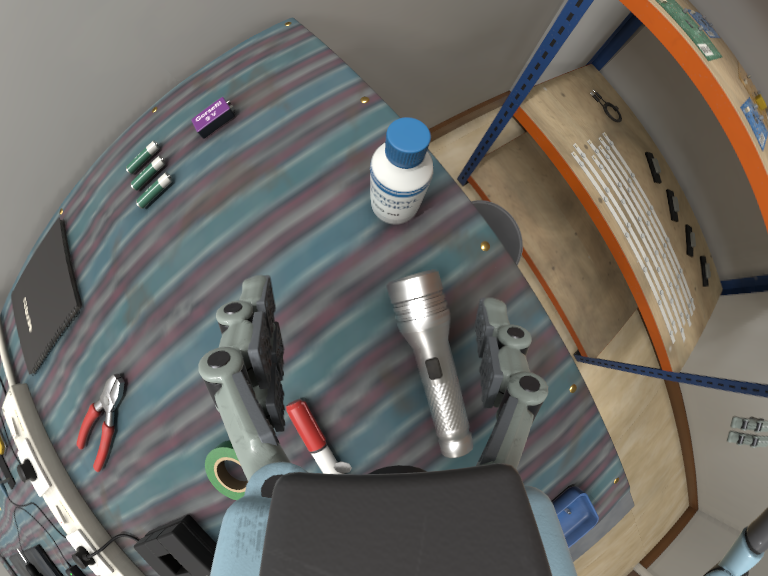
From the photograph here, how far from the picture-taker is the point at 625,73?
1.837 ft

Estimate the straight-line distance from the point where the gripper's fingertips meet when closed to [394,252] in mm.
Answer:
137

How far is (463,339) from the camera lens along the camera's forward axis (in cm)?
26.9

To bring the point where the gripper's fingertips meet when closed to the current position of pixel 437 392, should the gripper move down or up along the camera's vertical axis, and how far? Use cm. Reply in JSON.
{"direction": "down", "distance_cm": 6.9}

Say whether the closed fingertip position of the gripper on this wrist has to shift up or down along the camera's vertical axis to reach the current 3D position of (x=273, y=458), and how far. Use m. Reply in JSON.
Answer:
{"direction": "down", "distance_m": 0.025}

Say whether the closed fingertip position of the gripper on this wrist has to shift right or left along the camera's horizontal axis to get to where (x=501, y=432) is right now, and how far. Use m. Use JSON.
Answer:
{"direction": "right", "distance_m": 0.037}

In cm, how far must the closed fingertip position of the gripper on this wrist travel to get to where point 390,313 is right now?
12.4

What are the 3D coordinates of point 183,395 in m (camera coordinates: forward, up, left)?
(0.254, -0.110, 0.206)

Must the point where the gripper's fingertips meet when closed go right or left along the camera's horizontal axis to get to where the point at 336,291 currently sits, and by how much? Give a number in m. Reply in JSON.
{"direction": "left", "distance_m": 0.039}

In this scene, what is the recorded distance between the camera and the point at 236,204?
0.271 meters

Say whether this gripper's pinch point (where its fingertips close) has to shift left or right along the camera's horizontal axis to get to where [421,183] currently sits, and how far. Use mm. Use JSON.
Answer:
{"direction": "right", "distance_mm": 28}

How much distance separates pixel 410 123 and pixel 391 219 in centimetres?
10.5

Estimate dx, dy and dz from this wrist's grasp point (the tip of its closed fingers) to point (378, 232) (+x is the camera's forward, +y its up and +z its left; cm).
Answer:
(12.6, 6.4, 0.2)

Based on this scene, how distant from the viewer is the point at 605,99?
61.6 cm

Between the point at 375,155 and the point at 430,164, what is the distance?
1.50 inches

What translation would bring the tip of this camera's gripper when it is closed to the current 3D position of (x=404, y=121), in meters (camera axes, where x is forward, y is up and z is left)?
(0.016, 0.112, -0.015)

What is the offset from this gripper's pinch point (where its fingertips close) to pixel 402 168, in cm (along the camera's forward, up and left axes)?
(3.4, 8.9, -1.4)

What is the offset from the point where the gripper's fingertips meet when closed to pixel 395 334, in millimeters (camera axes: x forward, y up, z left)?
(122, -26, -13)

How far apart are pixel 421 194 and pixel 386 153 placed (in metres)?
0.045

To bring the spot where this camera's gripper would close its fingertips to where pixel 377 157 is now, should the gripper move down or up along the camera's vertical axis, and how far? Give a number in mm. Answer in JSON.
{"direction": "up", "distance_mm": 102}
